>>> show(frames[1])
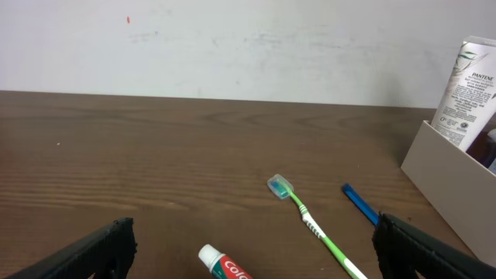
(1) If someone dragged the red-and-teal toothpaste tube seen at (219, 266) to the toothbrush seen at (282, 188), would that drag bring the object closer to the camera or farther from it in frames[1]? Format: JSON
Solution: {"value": "farther"}
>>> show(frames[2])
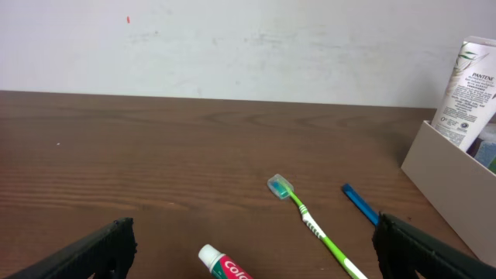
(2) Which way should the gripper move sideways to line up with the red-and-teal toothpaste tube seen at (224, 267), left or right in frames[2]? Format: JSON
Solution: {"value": "left"}
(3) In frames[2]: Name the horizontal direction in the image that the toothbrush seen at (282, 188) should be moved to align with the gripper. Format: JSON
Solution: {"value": "left"}
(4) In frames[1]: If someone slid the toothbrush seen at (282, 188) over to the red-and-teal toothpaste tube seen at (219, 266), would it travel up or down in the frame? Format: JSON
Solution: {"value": "down"}
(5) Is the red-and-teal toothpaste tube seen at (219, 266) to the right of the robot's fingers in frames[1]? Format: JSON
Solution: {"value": false}
